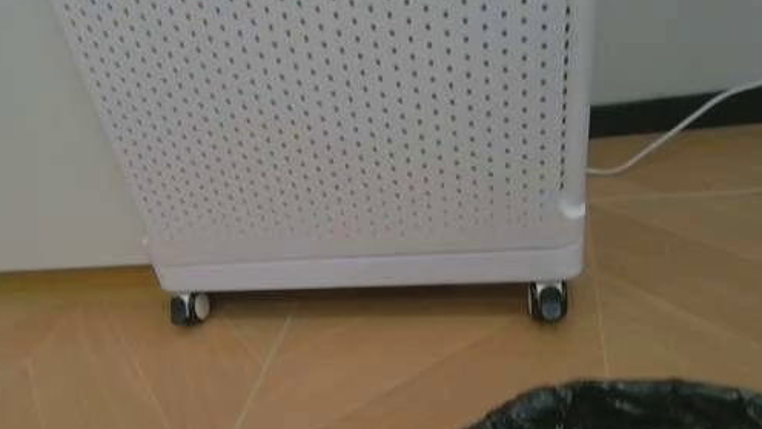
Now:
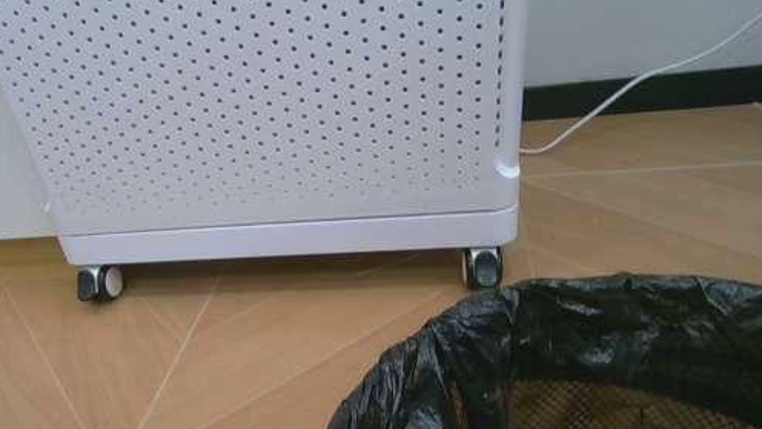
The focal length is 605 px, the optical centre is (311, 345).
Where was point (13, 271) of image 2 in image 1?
[112, 292]
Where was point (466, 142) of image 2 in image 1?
[532, 184]
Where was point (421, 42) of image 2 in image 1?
[489, 95]
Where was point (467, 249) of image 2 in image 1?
[532, 283]
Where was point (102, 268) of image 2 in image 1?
[192, 294]
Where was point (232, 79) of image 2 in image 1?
[312, 130]
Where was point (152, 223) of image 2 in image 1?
[238, 256]
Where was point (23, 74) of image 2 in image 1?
[128, 129]
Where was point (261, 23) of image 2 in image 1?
[339, 82]
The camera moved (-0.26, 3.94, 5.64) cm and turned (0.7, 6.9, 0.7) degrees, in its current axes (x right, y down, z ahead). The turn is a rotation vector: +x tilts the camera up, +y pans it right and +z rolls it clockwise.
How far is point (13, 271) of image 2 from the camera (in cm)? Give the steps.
Same point in image 1: (112, 292)
Lens distortion: small
Corrected for the turn = (112, 292) rotated by (-0.7, -6.9, -0.7) degrees = (27, 300)
Shift in y = 300 - 271 = 29 px
Pixels from centre = 300 - 345 = -45 px
Depth = (focal length × move down - pixels from centre × move ahead) / shift = (605 × 3.94 - (-45) × 5.64) / 29 = (2383.7 - (-253.8)) / 29 = 2637.5 / 29 = 90.9 cm
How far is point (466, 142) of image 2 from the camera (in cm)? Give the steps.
Same point in image 1: (532, 184)
Lens distortion: small
Corrected for the turn = (532, 184) rotated by (-0.7, -6.9, -0.7) degrees = (450, 195)
Shift in y = 195 - 142 = 53 px
Pixels from centre = 195 - 345 = -150 px
Depth = (focal length × move down - pixels from centre × move ahead) / shift = (605 × 3.94 - (-150) × 5.64) / 53 = (2383.7 - (-846)) / 53 = 3229.7 / 53 = 60.9 cm
